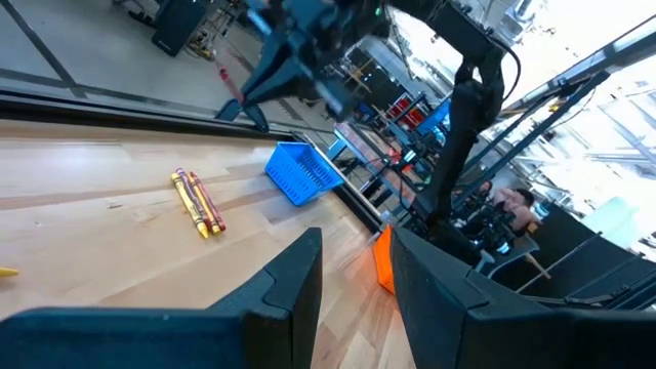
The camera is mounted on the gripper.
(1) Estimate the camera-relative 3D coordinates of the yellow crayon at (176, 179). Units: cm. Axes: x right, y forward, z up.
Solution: (-17.7, 38.1, 0.9)
